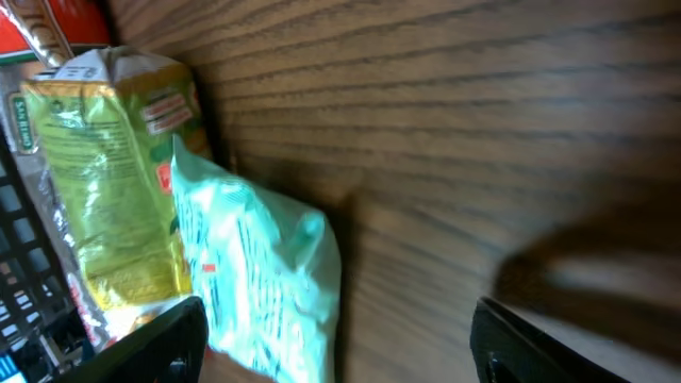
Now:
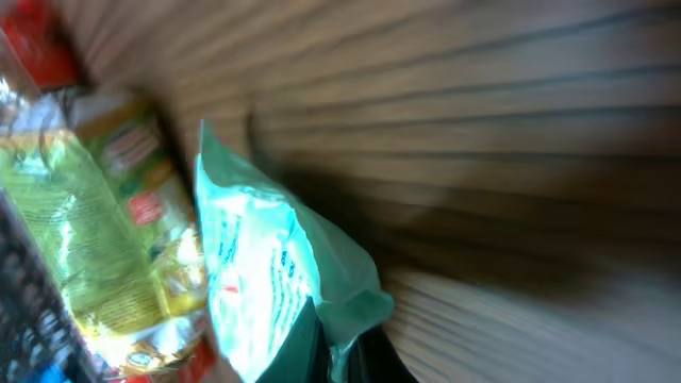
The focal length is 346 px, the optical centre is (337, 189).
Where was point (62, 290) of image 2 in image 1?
[78, 251]
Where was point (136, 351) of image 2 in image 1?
[142, 323]
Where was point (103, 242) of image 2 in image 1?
[126, 207]
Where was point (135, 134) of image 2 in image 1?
[171, 101]
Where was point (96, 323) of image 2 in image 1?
[107, 291]
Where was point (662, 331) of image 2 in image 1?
out of view
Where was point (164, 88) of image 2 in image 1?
[205, 58]
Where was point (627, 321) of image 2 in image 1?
out of view
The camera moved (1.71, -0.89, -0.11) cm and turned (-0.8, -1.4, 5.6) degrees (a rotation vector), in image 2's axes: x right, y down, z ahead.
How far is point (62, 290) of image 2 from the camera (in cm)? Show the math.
In image 1: (78, 251)
Lens distortion: small
With the camera's turn undone = (78, 251) rotated by (0.8, 1.4, -5.6) degrees = (99, 269)
Shift in x = 99 - 62 = 37 px
Pixels from centre = 99 - 337 = -238 px
Depth = (focal length * move right - pixels from centre * move ahead) / shift = (346 * 1.71 - (-238) * (-0.11)) / 37 = (591.66 - 26.18) / 37 = 565.48 / 37 = 15.3 cm
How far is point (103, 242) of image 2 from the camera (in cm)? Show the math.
In image 1: (126, 207)
Lens distortion: small
With the camera's turn undone = (126, 207) rotated by (0.8, 1.4, -5.6) degrees = (140, 222)
Shift in x = 140 - 103 = 37 px
Pixels from centre = 140 - 337 = -197 px
Depth = (focal length * move right - pixels from centre * move ahead) / shift = (346 * 1.71 - (-197) * (-0.11)) / 37 = (591.66 - 21.67) / 37 = 569.99 / 37 = 15.4 cm
